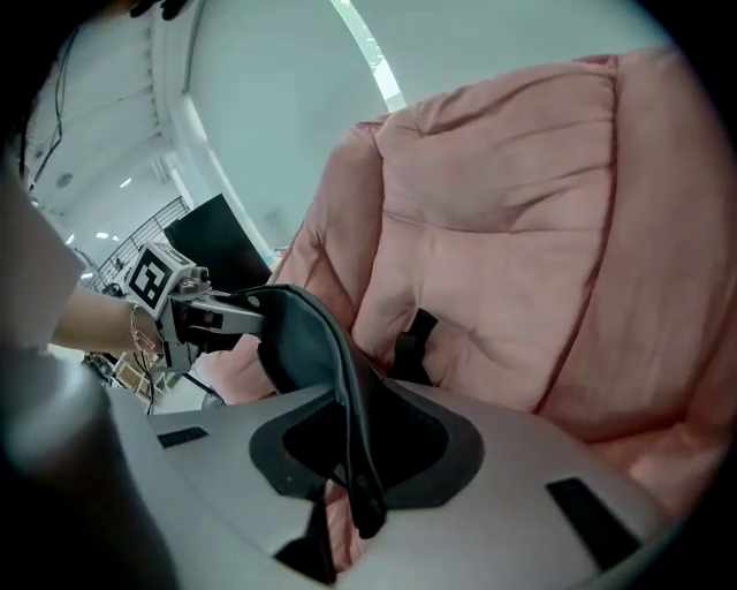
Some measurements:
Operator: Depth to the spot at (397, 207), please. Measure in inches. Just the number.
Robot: 11.5
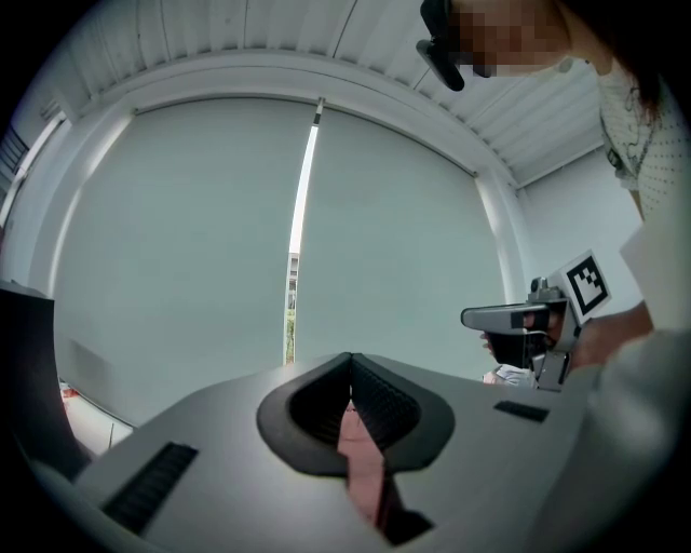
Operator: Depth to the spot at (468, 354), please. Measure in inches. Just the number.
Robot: 33.8
